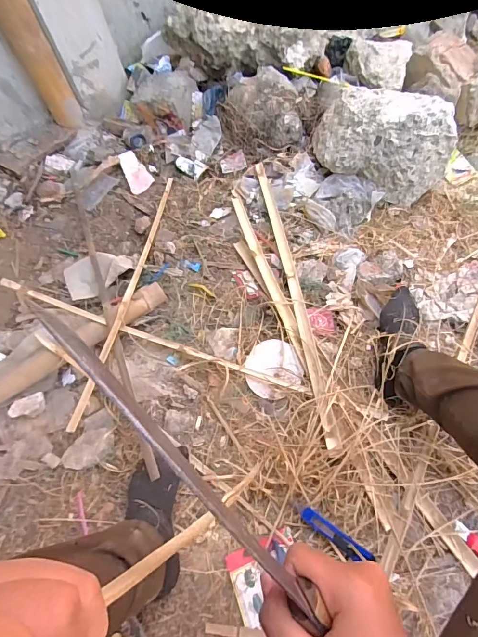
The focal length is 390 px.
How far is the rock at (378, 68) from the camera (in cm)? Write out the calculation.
Edges: (344, 61), (408, 61)
Actual span ≈ 18.9 cm
Span in pixels = 408 - 344 = 64 px
Depth = focal length * actual span / span in pixels = 390 * 18.9 / 64 = 115.2 cm
